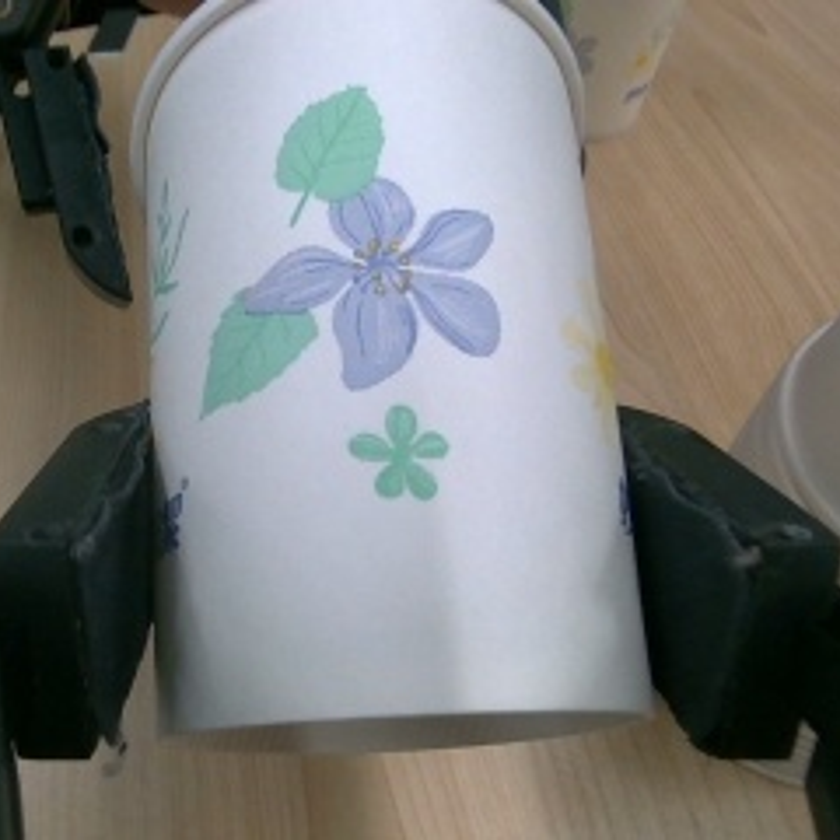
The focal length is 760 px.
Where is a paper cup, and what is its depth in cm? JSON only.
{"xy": [400, 603], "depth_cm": 7.0}
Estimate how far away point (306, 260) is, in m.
0.08
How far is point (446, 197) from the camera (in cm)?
8.1
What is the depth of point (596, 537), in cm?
7.7
